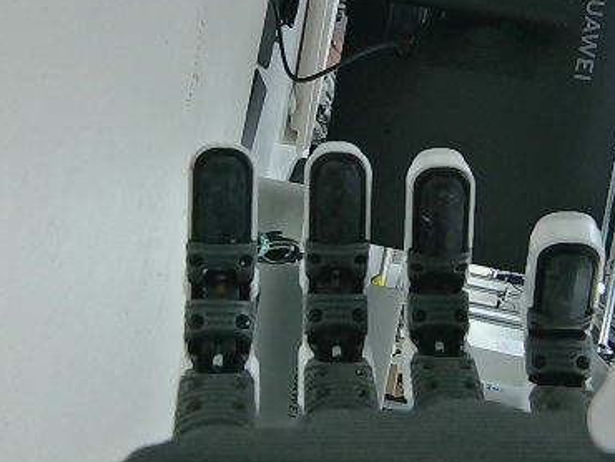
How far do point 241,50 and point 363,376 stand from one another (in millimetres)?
445

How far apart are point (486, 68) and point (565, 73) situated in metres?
0.08

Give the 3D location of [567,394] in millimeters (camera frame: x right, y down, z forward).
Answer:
(63, 40, 185)

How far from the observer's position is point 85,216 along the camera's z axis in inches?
15.96

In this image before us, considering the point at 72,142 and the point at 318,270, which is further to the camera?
the point at 72,142

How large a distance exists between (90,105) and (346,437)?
31.7cm

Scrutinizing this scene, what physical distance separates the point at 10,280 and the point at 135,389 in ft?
0.65

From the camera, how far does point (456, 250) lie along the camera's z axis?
0.20 metres

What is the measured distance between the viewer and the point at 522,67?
2.548 feet

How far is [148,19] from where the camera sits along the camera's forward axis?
1.403 feet

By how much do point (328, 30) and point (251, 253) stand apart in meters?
0.87

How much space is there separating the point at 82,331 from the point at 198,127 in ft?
0.57

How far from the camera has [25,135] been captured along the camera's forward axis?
33.6 centimetres

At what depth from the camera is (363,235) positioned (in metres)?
0.20

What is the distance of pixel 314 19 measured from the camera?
3.347 feet

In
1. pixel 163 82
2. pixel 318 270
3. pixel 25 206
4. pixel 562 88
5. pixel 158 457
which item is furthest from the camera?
pixel 562 88

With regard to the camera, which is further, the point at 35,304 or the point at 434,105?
the point at 434,105

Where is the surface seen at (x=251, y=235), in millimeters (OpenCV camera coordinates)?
(-14, 1, 197)

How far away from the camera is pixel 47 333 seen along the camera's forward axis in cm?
39.2

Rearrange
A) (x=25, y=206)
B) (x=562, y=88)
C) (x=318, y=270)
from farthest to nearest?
(x=562, y=88), (x=25, y=206), (x=318, y=270)

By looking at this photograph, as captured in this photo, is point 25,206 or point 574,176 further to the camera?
point 574,176

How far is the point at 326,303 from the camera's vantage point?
0.659 ft

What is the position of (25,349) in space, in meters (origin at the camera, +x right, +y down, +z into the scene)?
(-0.132, 0.056, 0.375)
